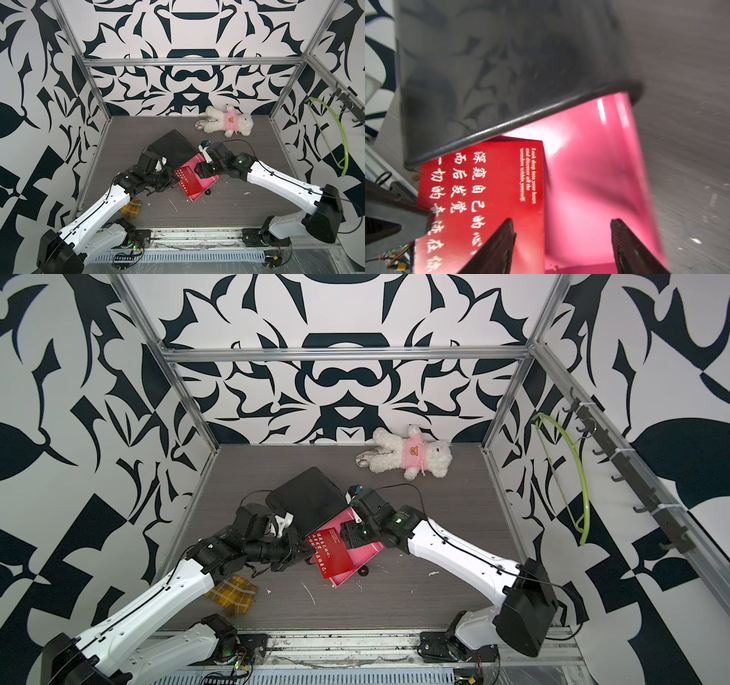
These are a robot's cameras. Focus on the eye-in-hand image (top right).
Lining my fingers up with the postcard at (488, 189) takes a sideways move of 73 mm left.
